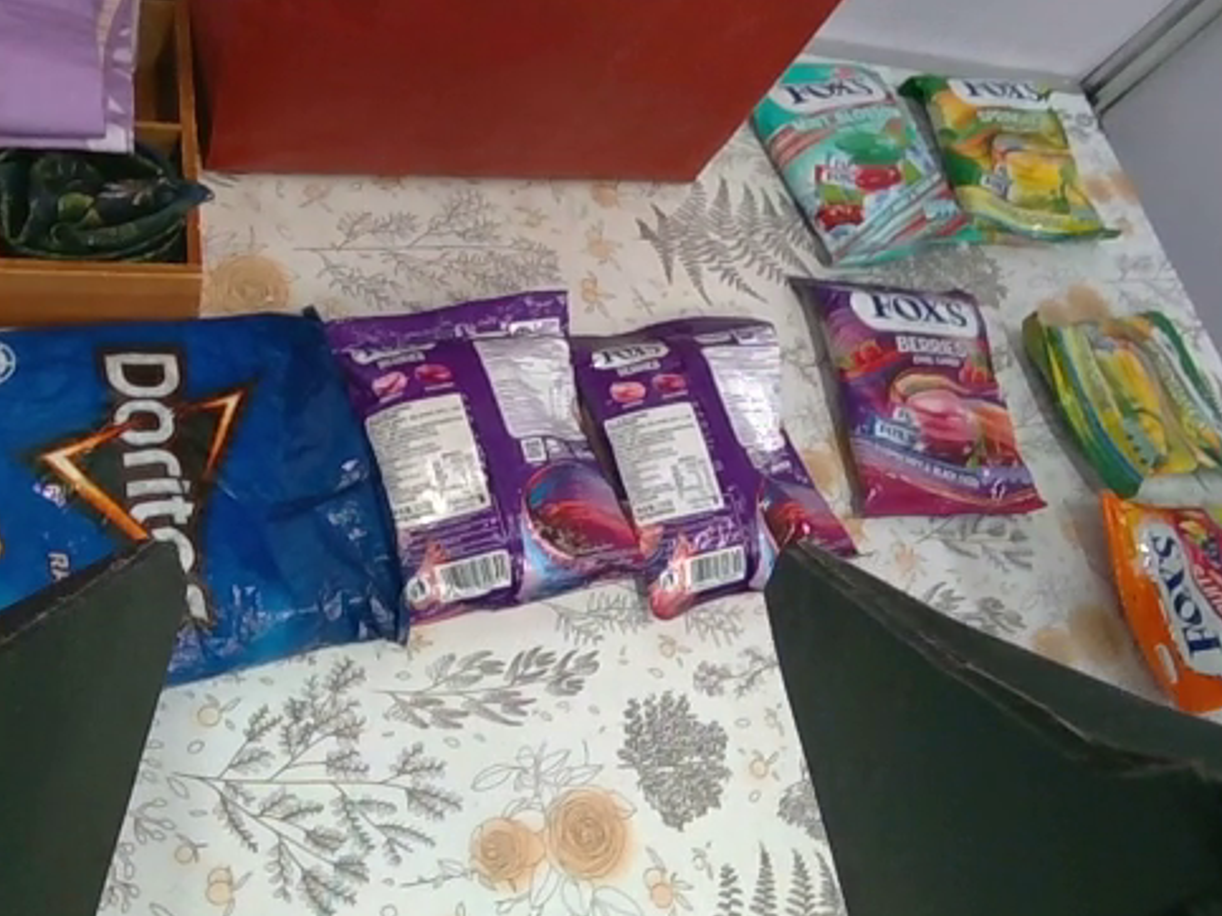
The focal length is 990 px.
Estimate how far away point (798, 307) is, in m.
0.63
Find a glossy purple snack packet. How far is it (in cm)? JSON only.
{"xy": [504, 504], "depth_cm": 47.0}
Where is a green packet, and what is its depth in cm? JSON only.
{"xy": [1129, 388], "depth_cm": 63.7}
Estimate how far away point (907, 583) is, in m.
0.56
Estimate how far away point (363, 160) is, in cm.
54.5
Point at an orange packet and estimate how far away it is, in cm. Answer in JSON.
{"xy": [1208, 578], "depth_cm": 60.1}
